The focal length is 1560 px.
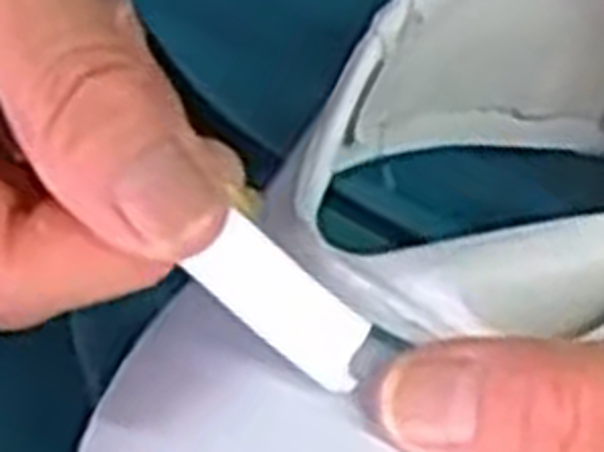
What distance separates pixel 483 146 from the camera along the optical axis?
0.343 m

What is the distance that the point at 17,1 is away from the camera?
230mm

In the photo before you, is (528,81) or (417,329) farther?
(528,81)

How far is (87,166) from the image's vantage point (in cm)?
23.2

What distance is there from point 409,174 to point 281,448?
0.372 ft

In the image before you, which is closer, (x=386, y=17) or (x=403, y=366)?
(x=403, y=366)

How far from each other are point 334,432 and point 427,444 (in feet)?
0.051

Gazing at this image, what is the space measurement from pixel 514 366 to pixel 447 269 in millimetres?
32

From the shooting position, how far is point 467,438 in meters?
0.234

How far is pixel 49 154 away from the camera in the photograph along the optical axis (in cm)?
23.2

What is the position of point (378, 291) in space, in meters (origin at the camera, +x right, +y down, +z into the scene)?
(0.013, 0.011, 0.259)

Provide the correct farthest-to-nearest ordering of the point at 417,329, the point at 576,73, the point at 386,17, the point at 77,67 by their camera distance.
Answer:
the point at 576,73, the point at 386,17, the point at 417,329, the point at 77,67

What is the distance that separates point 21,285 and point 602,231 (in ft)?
0.328

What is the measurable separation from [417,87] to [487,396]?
4.15 inches

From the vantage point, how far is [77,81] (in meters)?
0.231

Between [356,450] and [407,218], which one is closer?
[356,450]

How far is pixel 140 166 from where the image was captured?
0.233 metres

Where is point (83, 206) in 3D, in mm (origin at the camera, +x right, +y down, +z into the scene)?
(-32, -3, 232)

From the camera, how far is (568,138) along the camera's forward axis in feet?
1.117

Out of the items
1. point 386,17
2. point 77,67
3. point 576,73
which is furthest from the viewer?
point 576,73

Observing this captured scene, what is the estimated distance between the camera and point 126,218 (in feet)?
0.758

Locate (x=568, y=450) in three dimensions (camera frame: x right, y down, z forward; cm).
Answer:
(3.9, 3.3, 22.7)

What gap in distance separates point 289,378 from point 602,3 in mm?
111
